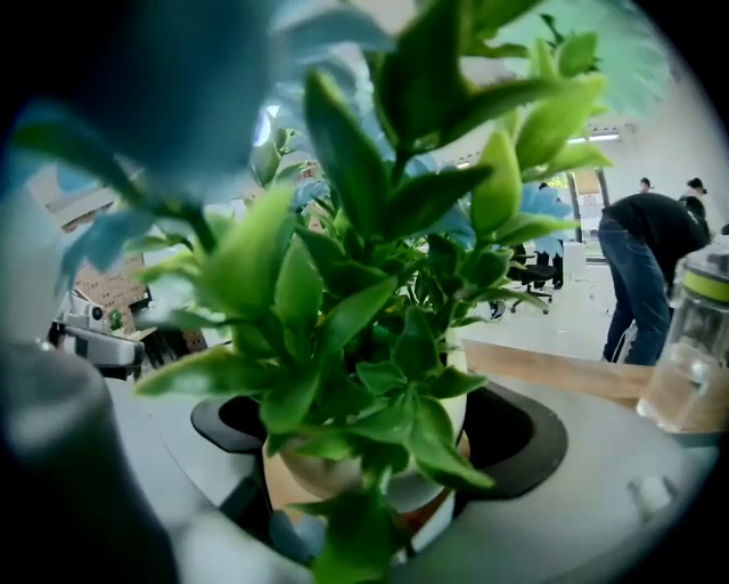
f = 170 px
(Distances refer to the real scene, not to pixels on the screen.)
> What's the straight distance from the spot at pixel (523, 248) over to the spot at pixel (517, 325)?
about 1.09m
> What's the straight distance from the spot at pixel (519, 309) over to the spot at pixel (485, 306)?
about 0.56m
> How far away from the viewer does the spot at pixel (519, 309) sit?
about 1.59m
